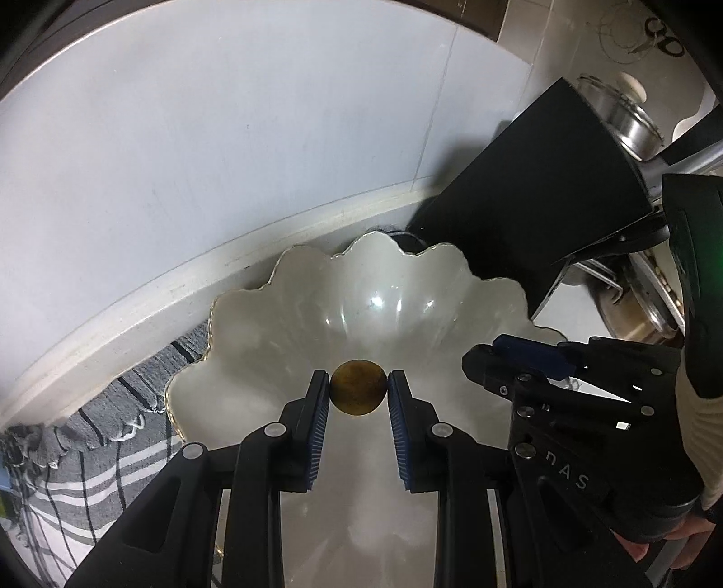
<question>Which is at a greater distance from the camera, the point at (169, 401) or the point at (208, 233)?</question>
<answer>the point at (208, 233)</answer>
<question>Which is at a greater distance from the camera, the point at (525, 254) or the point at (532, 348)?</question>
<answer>the point at (525, 254)</answer>
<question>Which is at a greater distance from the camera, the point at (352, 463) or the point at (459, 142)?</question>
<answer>the point at (459, 142)</answer>
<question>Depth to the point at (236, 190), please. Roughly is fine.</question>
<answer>7 inches</answer>
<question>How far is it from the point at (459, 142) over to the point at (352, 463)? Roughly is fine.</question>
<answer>14 inches</answer>
